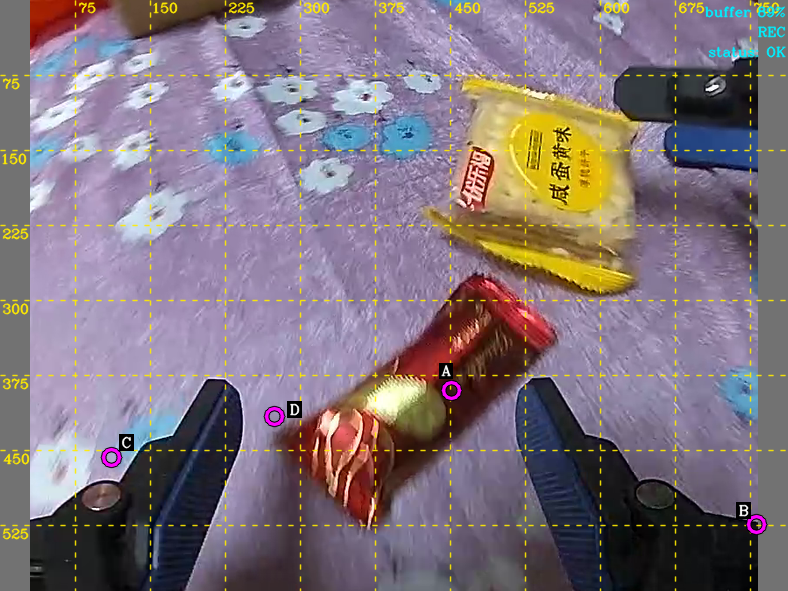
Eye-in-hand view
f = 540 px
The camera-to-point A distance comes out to 150 mm.
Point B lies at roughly 72 mm from the camera.
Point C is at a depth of 136 mm.
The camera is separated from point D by 150 mm.
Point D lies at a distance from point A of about 51 mm.
